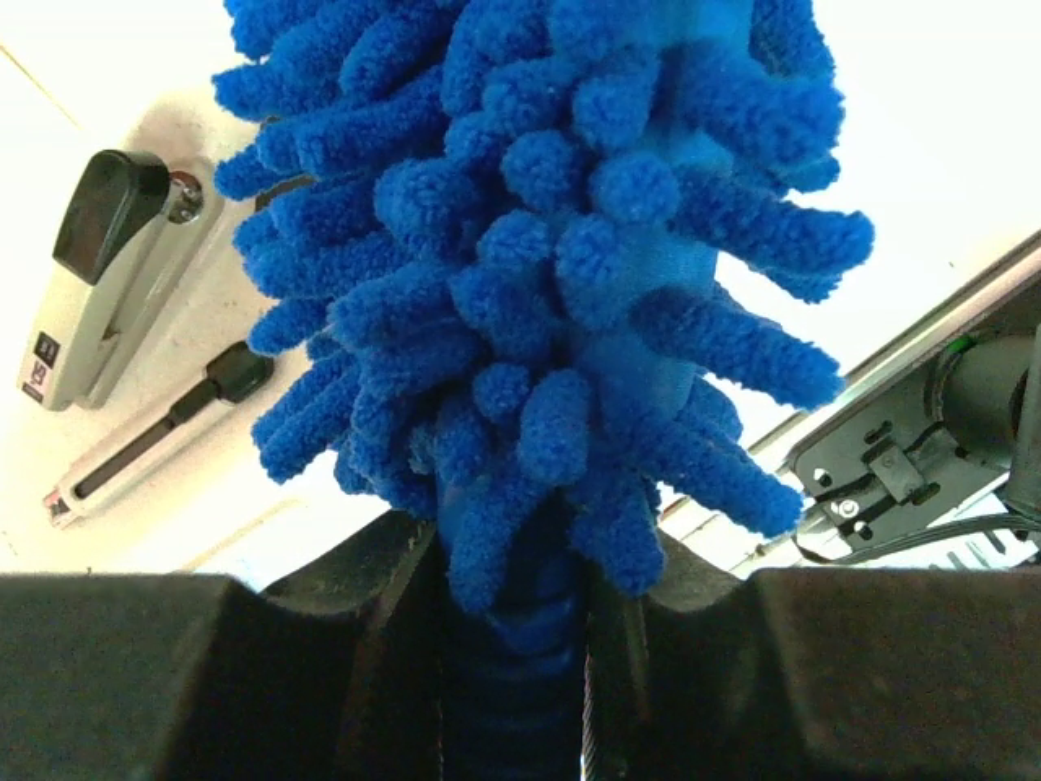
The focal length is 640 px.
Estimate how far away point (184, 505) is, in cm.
36.7
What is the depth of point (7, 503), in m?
0.377
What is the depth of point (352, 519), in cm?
35.8
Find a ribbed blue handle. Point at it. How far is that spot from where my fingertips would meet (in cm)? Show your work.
Where the fingertips would meet: at (513, 466), depth ≈ 14.9 cm
Ribbed blue handle: at (514, 659), depth ≈ 9.2 cm
Forward = object depth − fingertip depth = 9.2 − 14.9 = -5.7 cm
Right of the fingertips ≈ 0.1 cm
Down from the fingertips ≈ 2.1 cm
Distance = √(forward² + right² + down²) = √((-5.7)² + 0.1² + 2.1²) = 6.1 cm
